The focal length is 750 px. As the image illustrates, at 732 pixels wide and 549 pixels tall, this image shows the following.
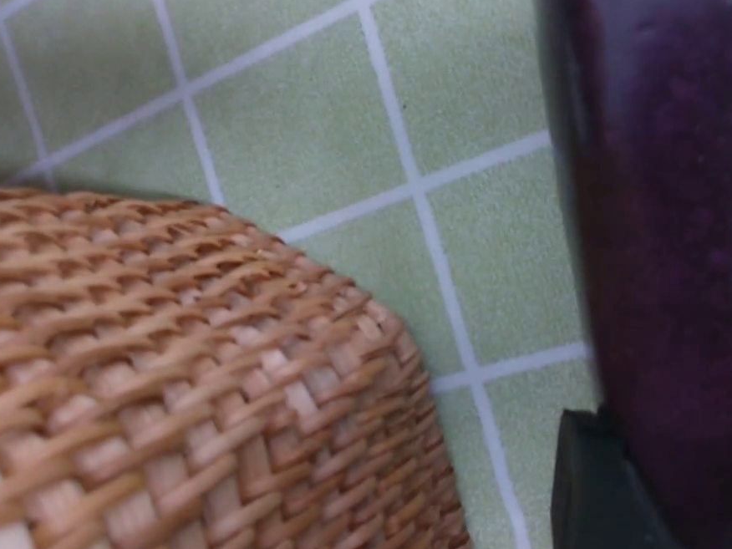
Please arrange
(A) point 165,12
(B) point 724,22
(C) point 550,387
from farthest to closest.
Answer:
(A) point 165,12
(C) point 550,387
(B) point 724,22

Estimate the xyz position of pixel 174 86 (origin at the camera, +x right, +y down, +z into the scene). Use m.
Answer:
(-0.042, -0.042, 0.171)

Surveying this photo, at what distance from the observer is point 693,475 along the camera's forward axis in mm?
94

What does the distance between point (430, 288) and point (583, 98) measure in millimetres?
60

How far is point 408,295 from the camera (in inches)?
5.77

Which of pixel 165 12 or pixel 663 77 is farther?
pixel 165 12

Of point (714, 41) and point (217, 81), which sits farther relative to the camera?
point (217, 81)

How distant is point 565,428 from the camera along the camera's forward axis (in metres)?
0.107

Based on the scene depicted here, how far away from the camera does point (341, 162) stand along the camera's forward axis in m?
0.153

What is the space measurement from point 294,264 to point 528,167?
0.050m

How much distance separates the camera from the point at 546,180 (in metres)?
0.134

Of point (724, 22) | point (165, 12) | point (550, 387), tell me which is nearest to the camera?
point (724, 22)

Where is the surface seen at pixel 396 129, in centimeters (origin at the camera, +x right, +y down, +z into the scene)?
(0.6, -2.8, 14.7)

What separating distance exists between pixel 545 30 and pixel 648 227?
0.093 feet

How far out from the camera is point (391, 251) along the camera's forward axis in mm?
148

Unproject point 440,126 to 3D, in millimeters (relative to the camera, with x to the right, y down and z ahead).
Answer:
(14, -28, 143)

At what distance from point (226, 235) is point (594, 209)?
8.4cm

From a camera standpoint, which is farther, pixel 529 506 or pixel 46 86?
pixel 46 86

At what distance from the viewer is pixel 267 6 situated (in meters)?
0.160

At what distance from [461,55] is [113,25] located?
0.283 feet

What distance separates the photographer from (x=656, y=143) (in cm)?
8.6

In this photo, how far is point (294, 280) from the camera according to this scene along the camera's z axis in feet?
0.478

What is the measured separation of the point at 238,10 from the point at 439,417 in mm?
95
